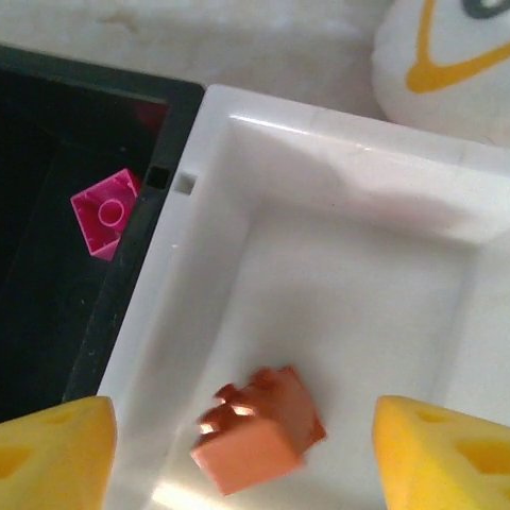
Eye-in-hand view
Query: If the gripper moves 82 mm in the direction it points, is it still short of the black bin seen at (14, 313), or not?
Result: Yes.
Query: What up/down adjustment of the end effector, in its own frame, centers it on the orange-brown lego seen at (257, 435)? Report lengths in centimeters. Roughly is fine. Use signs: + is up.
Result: -3
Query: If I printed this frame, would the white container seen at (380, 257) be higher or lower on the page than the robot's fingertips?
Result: Higher.
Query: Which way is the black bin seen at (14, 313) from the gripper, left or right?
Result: left
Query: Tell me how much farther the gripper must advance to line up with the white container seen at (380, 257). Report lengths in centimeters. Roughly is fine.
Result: 10
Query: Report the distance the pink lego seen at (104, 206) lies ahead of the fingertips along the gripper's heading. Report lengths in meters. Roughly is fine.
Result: 0.12
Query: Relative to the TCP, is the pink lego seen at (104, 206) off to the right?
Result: No.
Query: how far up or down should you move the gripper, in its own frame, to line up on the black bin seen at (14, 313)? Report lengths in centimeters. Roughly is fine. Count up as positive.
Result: -5
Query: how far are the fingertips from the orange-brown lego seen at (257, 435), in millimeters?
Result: 41
